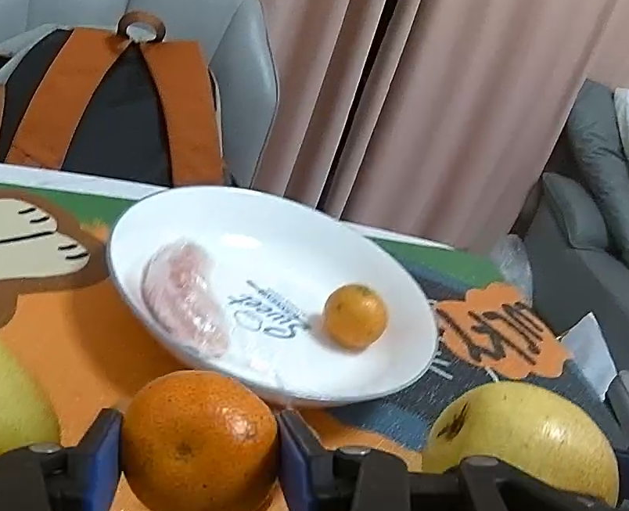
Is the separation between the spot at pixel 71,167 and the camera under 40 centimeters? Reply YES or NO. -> NO
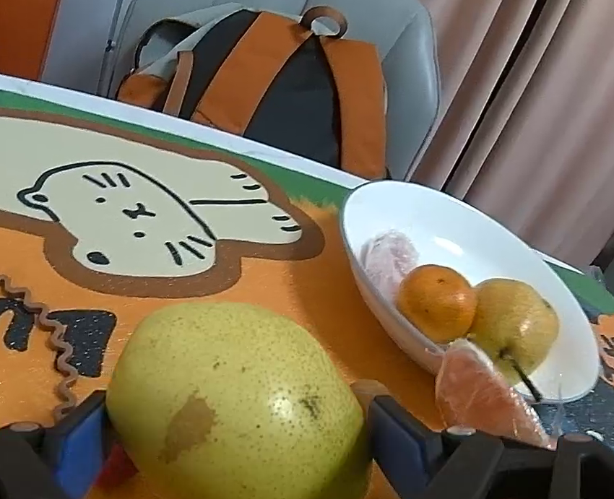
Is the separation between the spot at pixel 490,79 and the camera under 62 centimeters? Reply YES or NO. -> NO
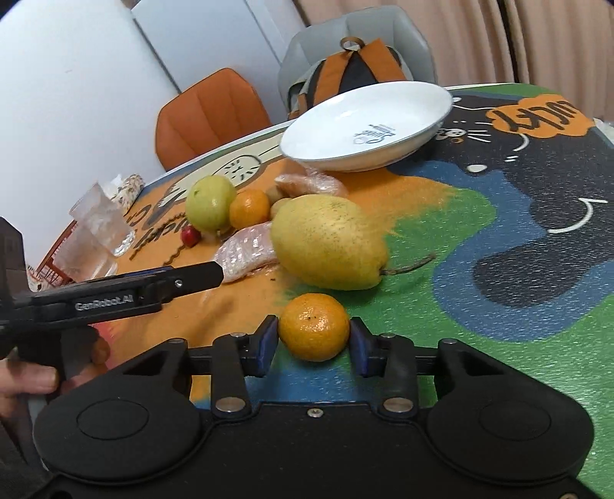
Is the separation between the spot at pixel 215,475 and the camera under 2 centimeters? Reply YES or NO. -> NO
